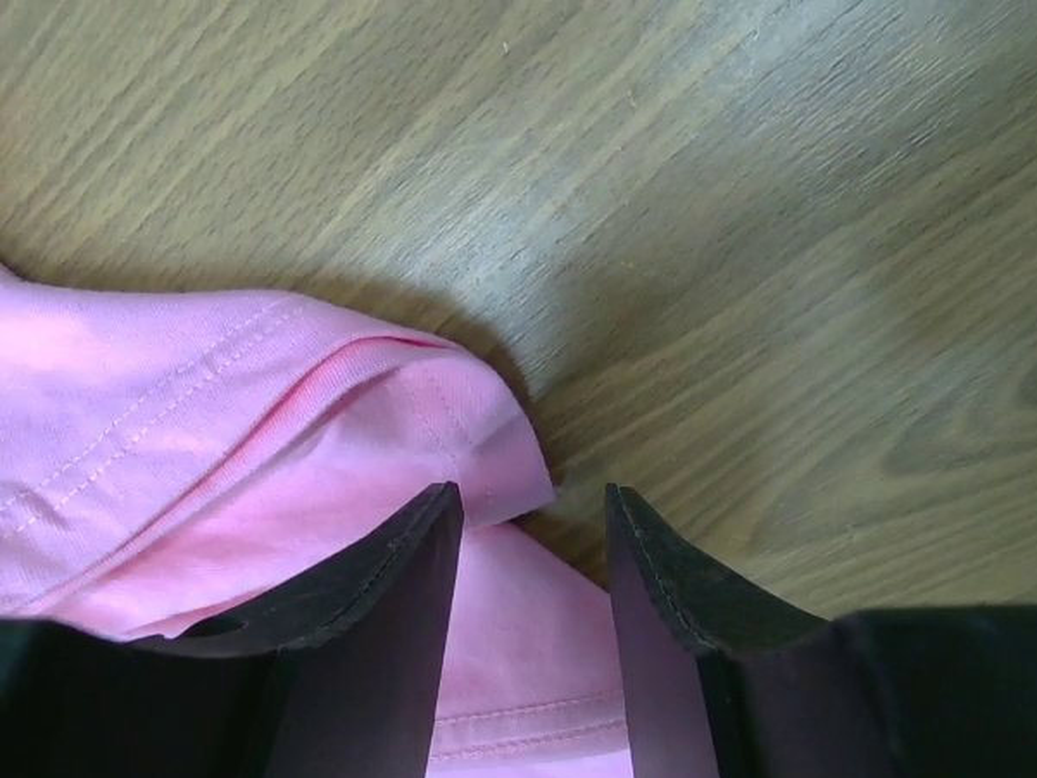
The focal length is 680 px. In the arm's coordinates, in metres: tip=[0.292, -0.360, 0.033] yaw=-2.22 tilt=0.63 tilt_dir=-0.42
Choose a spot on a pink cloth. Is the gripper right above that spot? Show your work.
Pink cloth: pixel (201, 444)
Spot straight below the gripper: (536, 485)
Error right in the image ≈ -0.065 m
Error up in the image ≈ 0.015 m
Image right, in the arm's axes = (cos(yaw), sin(yaw)) = (cos(-2.22), sin(-2.22)) = (-0.605, -0.797)
Image up, in the arm's axes = (-sin(yaw), cos(yaw)) = (0.797, -0.605)
Move = error right × image right + error up × image up = -0.065 × (-0.605, -0.797) + 0.015 × (0.797, -0.605) = (0.051, 0.043) m
Target = tip + move = (0.292, -0.360) + (0.051, 0.043) = (0.343, -0.317) m
Distance to move = √(0.051² + 0.043²) = 0.067 m
Lined up (within 0.02 m)? 0.067 ≥ 0.02, so no
